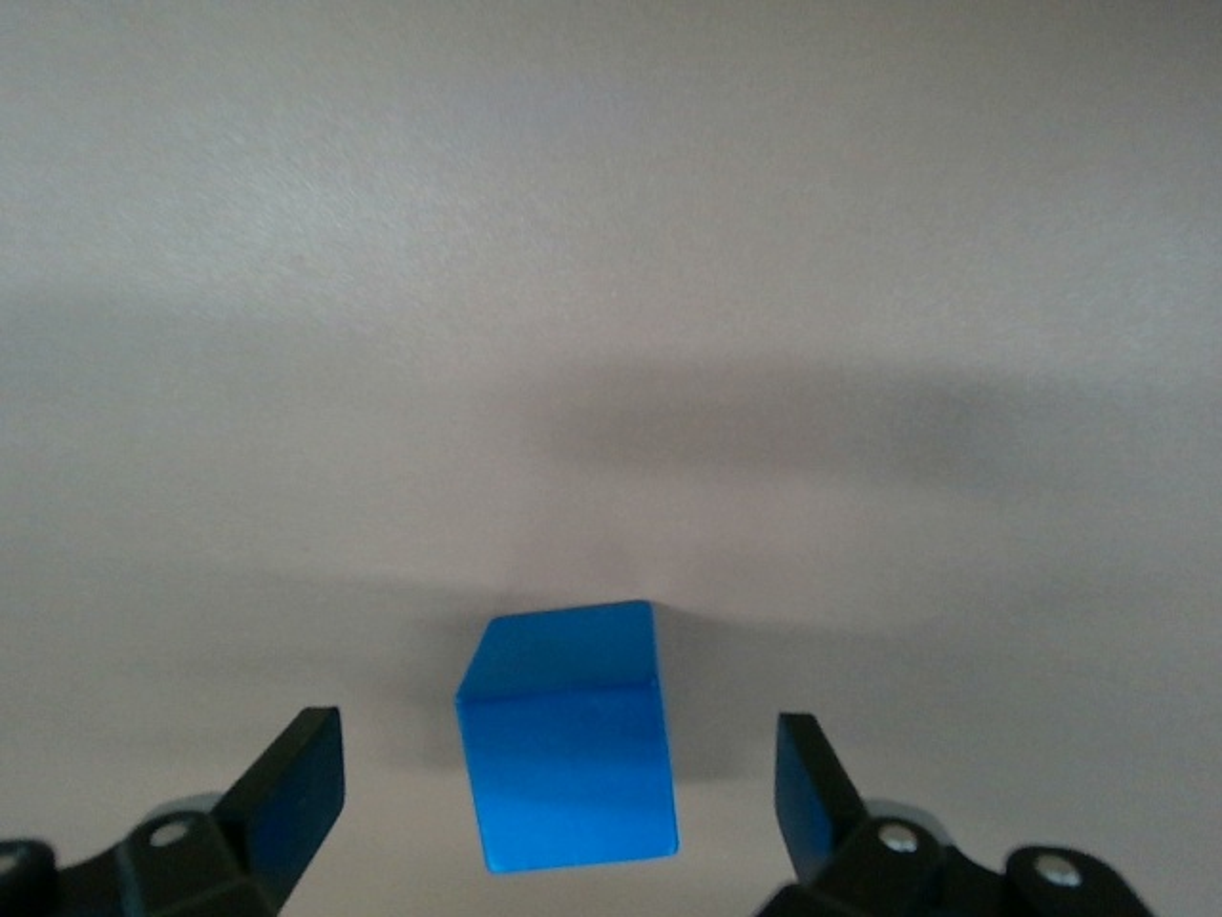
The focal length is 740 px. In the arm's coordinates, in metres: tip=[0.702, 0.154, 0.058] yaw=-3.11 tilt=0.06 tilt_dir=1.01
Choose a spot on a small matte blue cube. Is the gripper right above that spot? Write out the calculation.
Small matte blue cube: at (569, 736)
Going straight down, the gripper lands at: (571, 704)
Offset right in the picture: about 0.000 m
Offset up in the picture: about -0.009 m
Picture right, in the arm's axes = (cos(yaw), sin(yaw)) = (cos(-3.11), sin(-3.11)) = (-1.000, -0.032)
Picture up, in the arm's axes = (-sin(yaw), cos(yaw)) = (0.032, -1.000)
Move = offset right * picture right + offset up * picture up = 0.000 * (-1.000, -0.032) + (-0.009) * (0.032, -1.000) = (0.000, 0.009) m
Goal = tip + move = (0.702, 0.154) + (0.000, 0.009) = (0.702, 0.163) m
Distance to move = sqrt(0.000^2 + 0.009^2) = 0.009 m
Lined up (within 0.02 m)? 0.009 < 0.02, so yes
